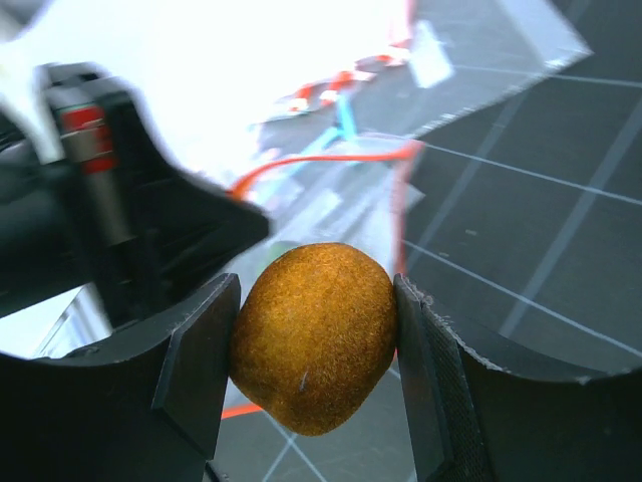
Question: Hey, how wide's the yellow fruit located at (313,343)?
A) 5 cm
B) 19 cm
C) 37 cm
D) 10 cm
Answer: A

